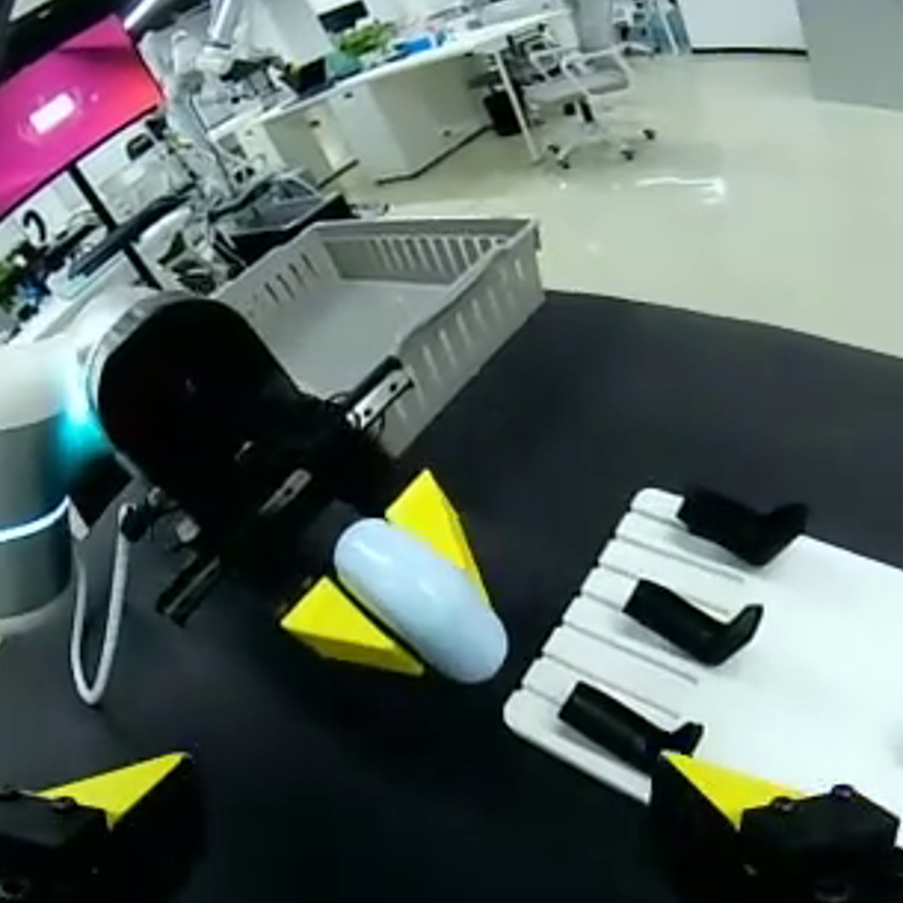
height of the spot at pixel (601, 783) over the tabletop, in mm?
It's 0 millimeters up.
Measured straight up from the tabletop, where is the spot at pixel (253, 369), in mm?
Its height is 185 millimeters.
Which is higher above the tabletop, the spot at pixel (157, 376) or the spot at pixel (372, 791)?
It's the spot at pixel (157, 376).
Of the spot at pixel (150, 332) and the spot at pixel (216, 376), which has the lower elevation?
It's the spot at pixel (216, 376).
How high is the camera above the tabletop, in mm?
It's 283 millimeters up.
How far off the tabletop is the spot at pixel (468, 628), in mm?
It's 150 millimeters up.
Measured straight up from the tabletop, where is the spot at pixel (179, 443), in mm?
Its height is 184 millimeters.
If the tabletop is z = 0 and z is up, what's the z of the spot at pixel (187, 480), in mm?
It's 170 millimeters up.
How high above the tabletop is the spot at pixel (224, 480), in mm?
It's 162 millimeters up.
